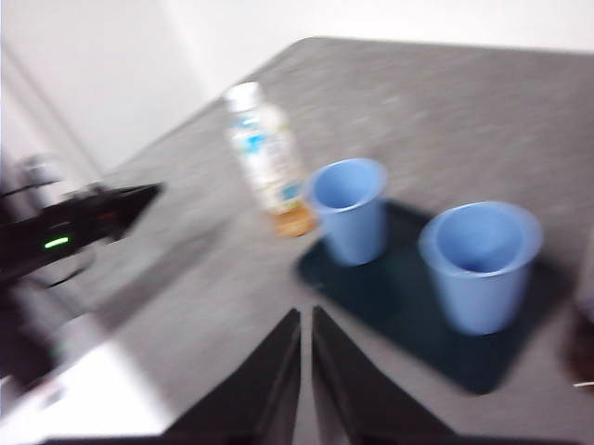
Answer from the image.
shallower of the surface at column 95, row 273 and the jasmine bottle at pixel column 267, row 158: The jasmine bottle at pixel column 267, row 158.
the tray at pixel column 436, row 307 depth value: 43.3 cm.
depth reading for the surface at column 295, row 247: 55.5 cm.
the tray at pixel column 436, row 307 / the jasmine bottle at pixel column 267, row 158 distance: 24.3 cm.
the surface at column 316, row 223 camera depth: 56.7 cm.
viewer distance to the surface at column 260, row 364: 8.8 cm.
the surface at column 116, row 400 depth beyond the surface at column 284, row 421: 38.2 cm.
